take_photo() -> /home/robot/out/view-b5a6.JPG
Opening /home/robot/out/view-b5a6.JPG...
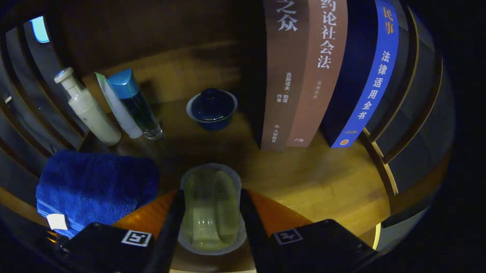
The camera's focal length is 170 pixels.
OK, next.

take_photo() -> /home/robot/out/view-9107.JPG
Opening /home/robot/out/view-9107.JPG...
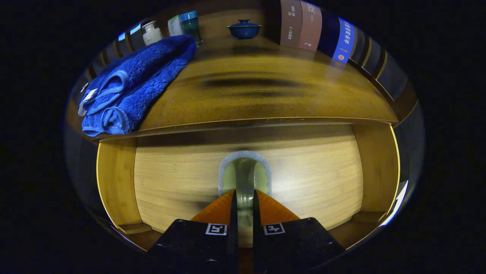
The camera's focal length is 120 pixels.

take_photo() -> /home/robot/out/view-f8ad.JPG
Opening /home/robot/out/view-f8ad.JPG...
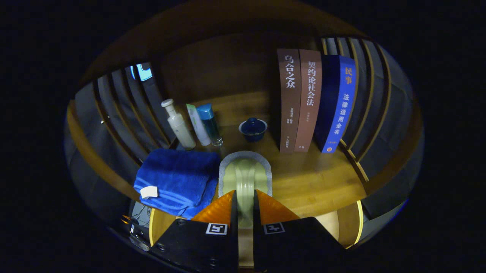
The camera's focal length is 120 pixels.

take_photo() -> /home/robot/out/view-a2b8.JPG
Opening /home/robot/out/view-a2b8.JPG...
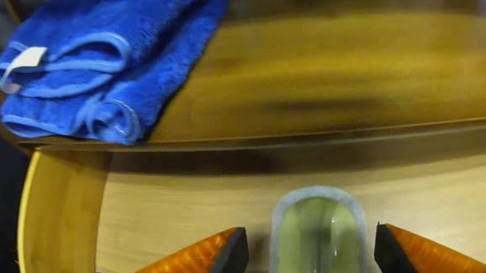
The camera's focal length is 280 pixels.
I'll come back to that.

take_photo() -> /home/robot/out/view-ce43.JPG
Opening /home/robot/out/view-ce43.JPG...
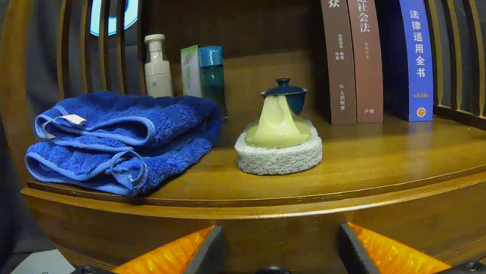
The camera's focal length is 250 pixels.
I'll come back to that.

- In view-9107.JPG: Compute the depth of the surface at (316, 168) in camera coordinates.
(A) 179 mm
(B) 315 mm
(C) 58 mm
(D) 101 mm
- A
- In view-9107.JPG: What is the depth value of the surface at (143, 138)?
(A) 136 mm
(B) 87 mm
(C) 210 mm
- C
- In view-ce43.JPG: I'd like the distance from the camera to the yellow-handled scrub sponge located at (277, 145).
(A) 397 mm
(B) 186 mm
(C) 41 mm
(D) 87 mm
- B
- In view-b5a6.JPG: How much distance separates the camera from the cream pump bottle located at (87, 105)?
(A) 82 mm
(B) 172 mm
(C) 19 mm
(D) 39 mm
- B
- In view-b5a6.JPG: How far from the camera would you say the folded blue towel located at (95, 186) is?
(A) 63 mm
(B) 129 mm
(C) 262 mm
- B
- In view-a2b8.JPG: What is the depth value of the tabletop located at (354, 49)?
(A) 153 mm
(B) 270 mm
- A
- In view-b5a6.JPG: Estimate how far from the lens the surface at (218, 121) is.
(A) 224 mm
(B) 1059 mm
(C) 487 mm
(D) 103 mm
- A
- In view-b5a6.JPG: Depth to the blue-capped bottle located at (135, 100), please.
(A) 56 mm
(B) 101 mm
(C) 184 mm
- C
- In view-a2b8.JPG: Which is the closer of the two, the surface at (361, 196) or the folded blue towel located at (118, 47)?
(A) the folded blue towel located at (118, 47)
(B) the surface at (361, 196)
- A
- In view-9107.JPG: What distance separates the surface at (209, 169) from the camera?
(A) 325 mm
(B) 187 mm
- B
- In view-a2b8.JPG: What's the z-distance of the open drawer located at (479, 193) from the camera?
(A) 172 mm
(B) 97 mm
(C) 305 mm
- A
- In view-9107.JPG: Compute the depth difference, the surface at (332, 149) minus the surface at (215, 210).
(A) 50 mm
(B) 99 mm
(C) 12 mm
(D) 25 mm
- B
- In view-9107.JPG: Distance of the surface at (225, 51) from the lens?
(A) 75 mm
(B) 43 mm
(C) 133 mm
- C
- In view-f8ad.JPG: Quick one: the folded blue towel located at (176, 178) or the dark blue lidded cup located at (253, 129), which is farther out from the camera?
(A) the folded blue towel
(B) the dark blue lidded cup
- B
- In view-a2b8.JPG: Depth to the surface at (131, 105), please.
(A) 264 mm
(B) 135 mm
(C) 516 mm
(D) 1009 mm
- B
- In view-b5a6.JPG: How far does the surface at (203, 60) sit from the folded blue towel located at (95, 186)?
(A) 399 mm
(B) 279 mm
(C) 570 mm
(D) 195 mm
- B
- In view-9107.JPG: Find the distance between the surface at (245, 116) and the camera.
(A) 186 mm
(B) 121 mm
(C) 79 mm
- C
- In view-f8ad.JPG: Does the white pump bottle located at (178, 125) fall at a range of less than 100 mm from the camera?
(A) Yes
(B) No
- B
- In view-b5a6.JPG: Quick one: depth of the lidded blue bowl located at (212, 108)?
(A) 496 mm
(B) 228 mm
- B
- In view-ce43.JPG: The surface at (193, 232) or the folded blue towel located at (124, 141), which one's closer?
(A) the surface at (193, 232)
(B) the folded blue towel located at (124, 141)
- A
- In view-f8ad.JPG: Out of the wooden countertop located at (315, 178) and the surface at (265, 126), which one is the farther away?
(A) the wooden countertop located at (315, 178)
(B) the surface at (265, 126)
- B
